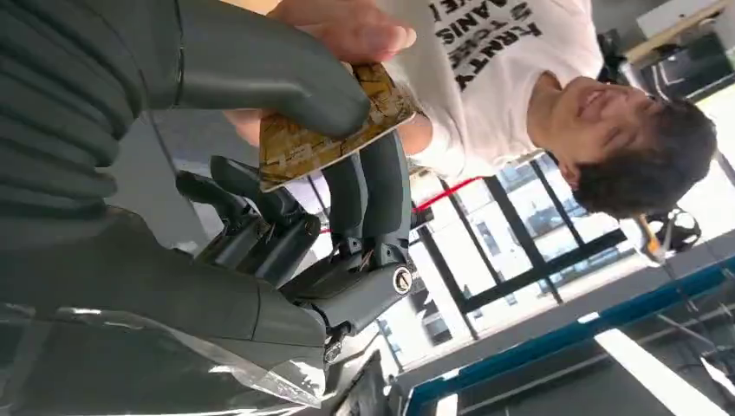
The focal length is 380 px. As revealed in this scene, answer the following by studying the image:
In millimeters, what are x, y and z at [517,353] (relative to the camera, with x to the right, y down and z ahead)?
(1437, 1383, 3610)

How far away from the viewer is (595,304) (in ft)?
11.759

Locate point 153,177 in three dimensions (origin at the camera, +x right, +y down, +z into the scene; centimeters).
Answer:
(-64.5, -10.0, 112.1)

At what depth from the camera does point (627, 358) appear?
8.586ft

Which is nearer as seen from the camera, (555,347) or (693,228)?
(693,228)

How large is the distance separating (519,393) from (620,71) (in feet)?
9.392

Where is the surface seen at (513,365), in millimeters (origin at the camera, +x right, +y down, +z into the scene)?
(1420, 1518, 3651)

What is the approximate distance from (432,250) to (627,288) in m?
2.055

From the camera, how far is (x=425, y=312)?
15.483 feet

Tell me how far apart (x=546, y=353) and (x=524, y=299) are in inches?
32.22

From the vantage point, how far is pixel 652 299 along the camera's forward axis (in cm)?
332.5

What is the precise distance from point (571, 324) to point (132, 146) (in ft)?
12.405

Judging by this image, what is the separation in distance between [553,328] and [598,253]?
1068 mm

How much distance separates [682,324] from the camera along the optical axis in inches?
125.80

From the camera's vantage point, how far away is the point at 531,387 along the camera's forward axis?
3.410 m

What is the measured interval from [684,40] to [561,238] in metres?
2.392

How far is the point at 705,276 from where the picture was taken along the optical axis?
3148 millimetres

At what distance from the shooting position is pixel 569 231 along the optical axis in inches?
163.07

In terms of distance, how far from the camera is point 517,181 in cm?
431.5
